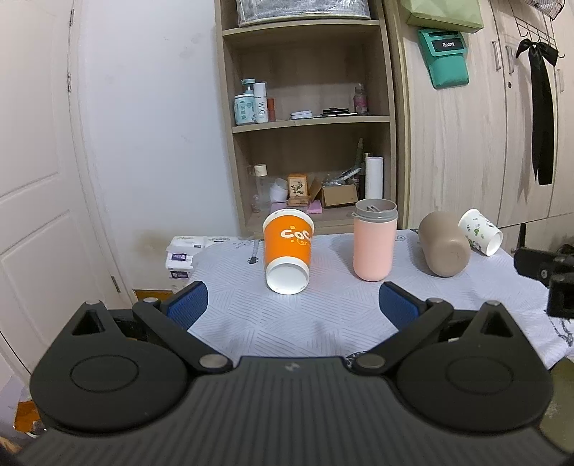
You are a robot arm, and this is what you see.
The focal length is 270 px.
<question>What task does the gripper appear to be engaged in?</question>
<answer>Approaching items on a table</answer>
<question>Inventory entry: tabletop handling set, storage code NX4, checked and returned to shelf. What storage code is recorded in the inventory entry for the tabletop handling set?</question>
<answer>NX4</answer>
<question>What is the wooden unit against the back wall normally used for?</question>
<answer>It is normally used for storing and displaying items on its shelves.</answer>
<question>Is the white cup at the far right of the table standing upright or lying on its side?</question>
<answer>The white cup is lying on its side.</answer>
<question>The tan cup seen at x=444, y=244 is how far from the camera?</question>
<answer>Roughly 13.3 in</answer>
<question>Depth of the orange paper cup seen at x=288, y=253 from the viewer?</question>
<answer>Roughly 14.2 in</answer>
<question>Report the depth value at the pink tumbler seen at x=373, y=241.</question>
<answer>Roughly 13.5 in</answer>
